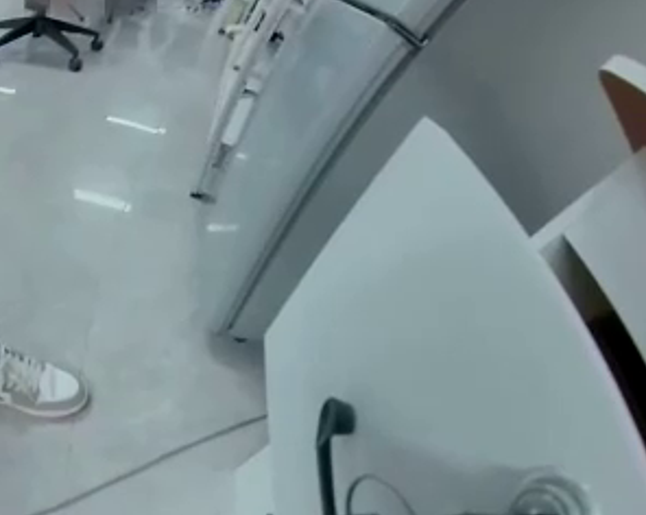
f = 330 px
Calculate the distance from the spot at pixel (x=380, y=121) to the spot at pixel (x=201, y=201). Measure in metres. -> Just about 0.758 m.
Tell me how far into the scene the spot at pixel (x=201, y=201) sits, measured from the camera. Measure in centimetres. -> The depth is 105.5 cm.
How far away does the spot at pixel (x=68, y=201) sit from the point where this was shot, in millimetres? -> Somewhere near 794 mm.
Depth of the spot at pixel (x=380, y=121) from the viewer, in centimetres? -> It's roughly 44.7 cm from the lens.
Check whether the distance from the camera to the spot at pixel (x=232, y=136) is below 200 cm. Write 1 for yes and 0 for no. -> 1
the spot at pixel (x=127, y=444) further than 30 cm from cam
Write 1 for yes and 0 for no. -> 1
